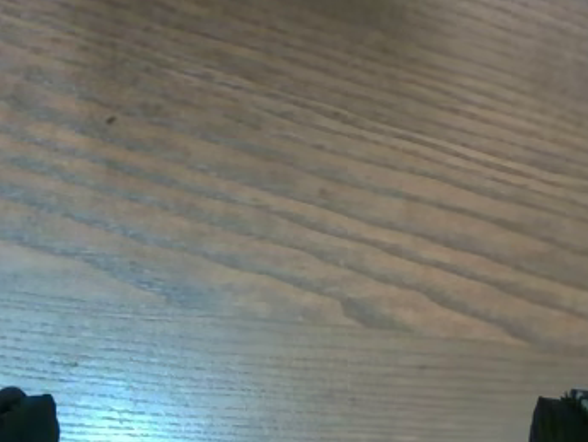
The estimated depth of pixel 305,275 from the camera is 249mm.
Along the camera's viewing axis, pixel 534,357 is 291mm out.
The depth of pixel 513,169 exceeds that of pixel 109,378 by 49mm.
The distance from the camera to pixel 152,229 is 227mm.
